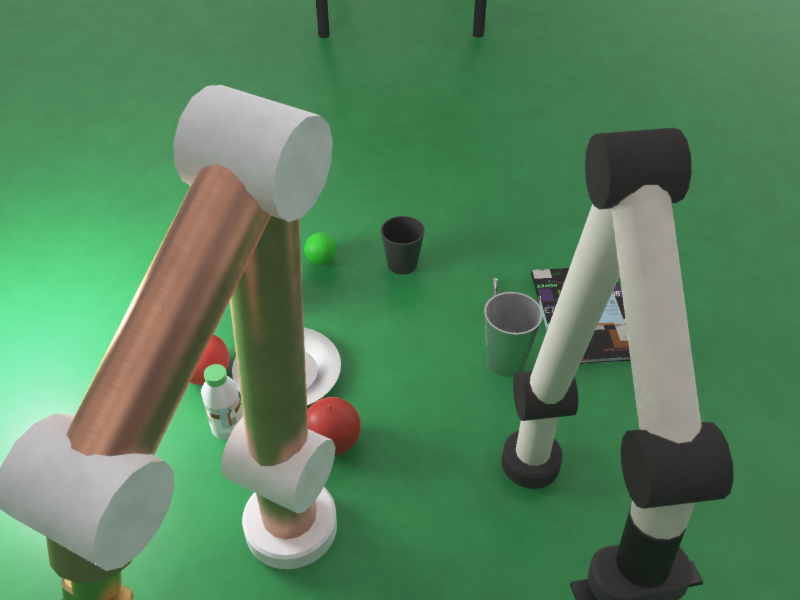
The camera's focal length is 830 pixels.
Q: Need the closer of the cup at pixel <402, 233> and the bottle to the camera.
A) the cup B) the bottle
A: B) the bottle
